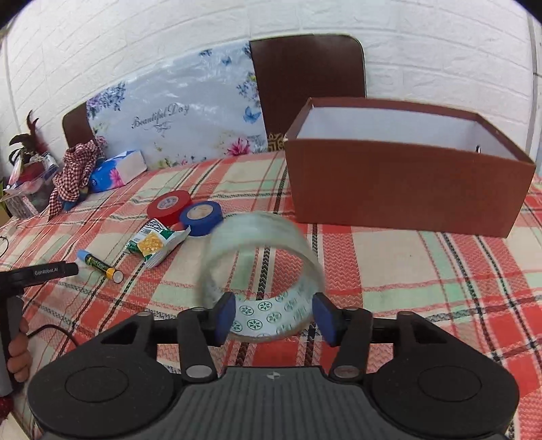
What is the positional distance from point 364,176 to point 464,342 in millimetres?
176

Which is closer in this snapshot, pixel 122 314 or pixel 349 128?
pixel 122 314

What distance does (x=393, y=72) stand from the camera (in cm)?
38.0

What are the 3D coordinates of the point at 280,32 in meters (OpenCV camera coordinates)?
(0.009, -0.396, 0.366)

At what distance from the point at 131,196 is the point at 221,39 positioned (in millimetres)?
371

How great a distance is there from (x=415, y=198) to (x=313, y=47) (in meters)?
0.347

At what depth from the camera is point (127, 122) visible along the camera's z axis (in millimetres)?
493

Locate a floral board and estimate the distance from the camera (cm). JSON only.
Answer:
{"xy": [176, 114], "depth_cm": 47.6}

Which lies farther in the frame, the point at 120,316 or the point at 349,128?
the point at 349,128

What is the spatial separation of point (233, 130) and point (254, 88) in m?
0.100

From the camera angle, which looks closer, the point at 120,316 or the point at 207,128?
the point at 120,316

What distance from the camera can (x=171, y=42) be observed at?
38.8cm

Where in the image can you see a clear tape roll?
[261,264]

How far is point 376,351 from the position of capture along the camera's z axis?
0.155m

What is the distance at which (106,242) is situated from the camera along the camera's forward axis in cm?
32.6

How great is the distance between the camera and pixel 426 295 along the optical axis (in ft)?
0.610

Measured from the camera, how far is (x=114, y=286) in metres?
0.248

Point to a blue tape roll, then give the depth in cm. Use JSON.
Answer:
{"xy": [201, 216], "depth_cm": 31.0}

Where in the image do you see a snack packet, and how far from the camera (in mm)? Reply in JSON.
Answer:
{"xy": [156, 242], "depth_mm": 266}

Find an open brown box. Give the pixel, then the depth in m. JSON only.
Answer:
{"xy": [402, 189], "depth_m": 0.224}

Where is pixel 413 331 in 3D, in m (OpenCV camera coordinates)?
(0.051, 0.035, 0.078)

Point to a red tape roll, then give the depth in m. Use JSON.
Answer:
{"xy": [168, 204], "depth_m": 0.348}

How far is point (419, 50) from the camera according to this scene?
33.4cm
